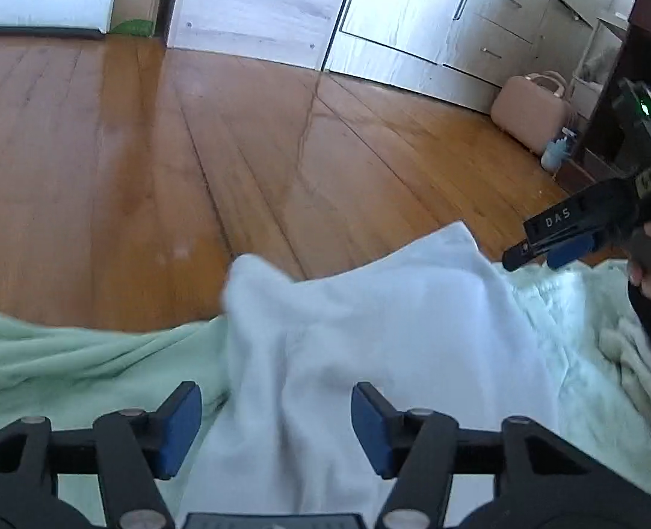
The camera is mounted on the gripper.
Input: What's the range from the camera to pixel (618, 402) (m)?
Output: 0.382
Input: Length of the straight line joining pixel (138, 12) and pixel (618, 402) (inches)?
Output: 46.5
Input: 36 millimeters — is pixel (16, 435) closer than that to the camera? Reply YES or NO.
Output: NO.
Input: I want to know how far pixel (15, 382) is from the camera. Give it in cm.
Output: 19.8
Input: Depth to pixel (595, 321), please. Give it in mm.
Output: 457
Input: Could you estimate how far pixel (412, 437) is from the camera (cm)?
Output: 9.8
